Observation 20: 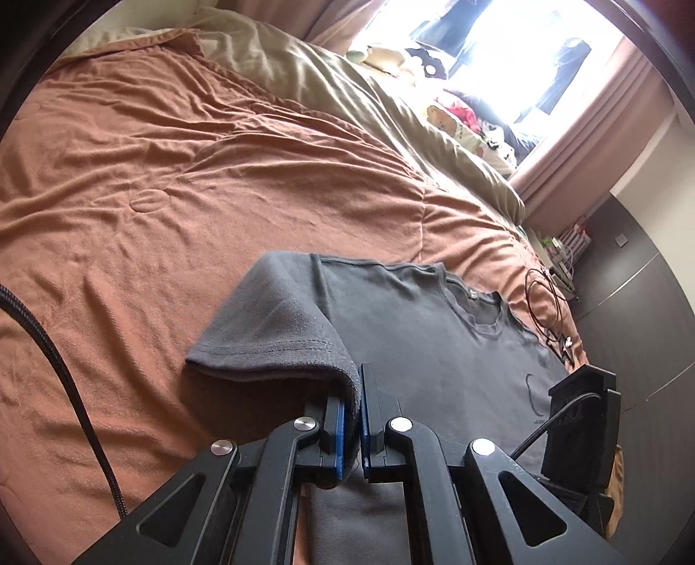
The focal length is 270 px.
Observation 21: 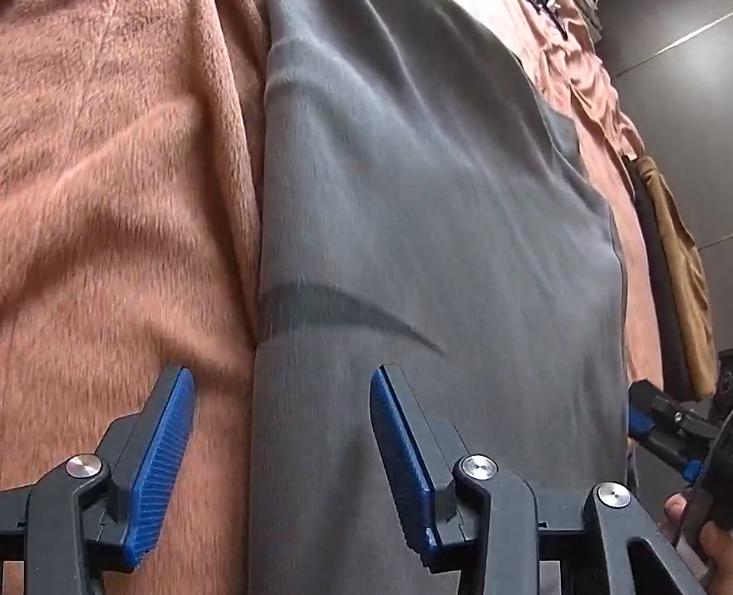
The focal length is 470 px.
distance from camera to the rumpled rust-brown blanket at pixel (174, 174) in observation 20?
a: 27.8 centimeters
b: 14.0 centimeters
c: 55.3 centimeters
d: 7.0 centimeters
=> a
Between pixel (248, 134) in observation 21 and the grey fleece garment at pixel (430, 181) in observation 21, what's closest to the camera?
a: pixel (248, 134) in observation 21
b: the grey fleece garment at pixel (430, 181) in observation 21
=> a
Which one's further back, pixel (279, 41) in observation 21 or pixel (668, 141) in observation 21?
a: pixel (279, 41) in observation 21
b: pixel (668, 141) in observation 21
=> b
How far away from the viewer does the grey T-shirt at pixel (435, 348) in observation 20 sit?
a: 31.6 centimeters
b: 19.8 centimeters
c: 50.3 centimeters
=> a
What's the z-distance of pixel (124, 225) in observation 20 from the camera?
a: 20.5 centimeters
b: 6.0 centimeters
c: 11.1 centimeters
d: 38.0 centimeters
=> a
